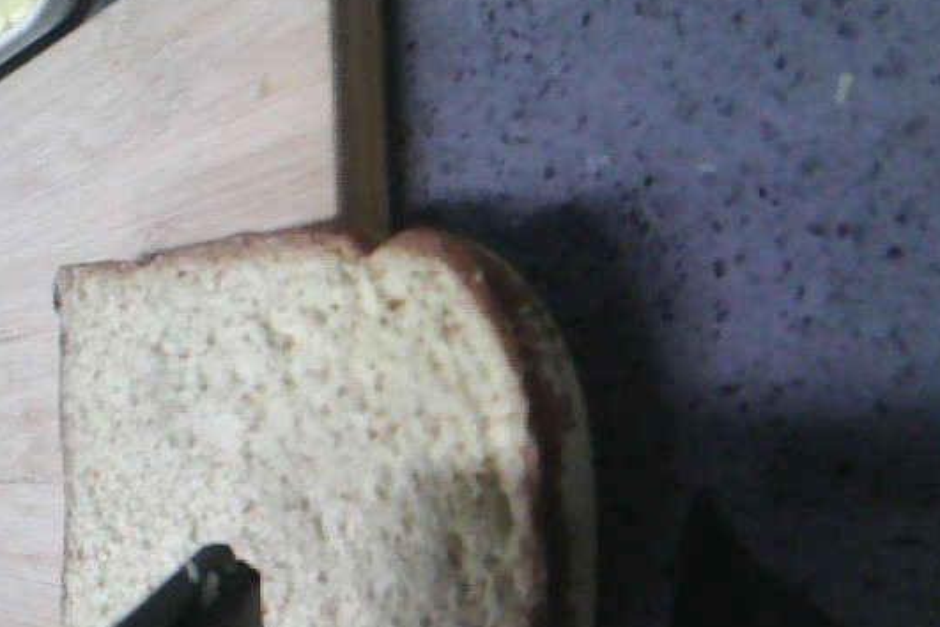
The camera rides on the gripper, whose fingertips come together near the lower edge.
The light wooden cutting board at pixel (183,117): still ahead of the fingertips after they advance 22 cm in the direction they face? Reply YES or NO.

NO.

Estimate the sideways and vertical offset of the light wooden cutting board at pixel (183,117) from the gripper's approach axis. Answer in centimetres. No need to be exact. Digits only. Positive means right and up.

(-7, 5)

